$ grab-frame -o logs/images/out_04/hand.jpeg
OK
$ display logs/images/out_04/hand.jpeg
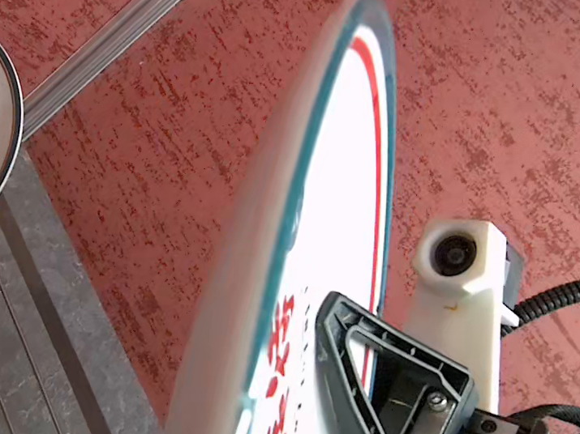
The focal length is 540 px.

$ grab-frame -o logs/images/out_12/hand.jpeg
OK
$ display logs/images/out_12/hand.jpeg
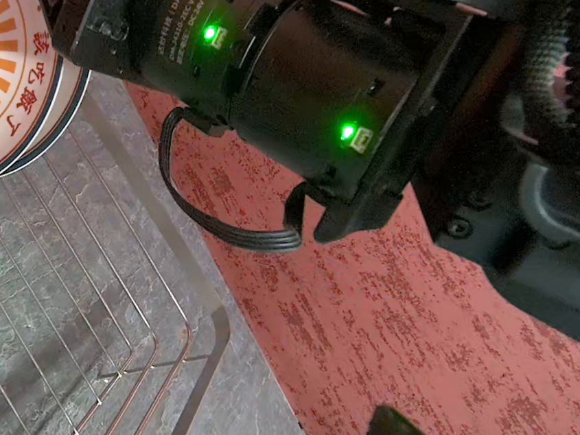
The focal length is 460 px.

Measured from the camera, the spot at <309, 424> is 0.718 m away.
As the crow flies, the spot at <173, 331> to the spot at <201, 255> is 0.136 m.
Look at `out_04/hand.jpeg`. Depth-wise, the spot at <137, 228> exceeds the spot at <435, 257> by 0.475 m.
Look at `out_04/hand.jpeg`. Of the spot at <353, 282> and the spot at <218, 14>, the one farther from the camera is the spot at <218, 14>.
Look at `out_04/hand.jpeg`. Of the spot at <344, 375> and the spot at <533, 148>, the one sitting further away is the spot at <533, 148>.
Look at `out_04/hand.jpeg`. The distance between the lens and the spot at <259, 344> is 0.073 m.
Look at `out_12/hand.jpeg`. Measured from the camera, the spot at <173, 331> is 0.482 m away.
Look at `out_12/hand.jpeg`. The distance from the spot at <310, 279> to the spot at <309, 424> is 0.195 m.
